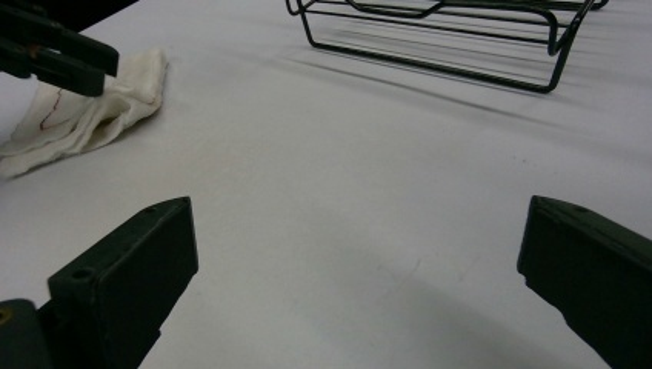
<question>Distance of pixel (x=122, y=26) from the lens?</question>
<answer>48.1 centimetres</answer>
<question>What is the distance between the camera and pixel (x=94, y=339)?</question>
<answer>5.6 centimetres</answer>
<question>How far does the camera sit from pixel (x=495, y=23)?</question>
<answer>26.4 centimetres</answer>
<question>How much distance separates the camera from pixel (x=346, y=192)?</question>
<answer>18.6 centimetres</answer>
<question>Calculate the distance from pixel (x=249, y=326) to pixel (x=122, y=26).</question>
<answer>51.4 centimetres</answer>
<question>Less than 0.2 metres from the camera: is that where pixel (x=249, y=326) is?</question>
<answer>yep</answer>
